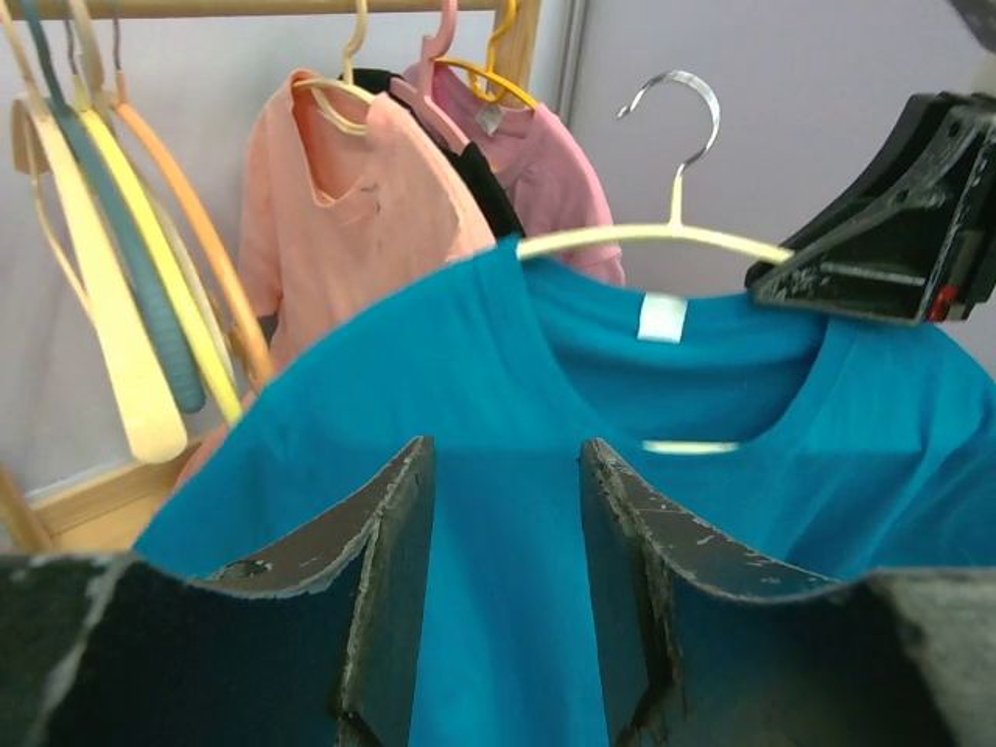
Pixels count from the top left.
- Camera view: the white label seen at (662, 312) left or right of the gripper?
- Right.
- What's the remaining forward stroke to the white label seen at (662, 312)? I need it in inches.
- Around 6.1 inches.
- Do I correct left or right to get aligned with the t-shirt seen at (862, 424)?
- Right.
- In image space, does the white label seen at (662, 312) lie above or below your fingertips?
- Above.
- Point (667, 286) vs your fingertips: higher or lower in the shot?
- Higher.
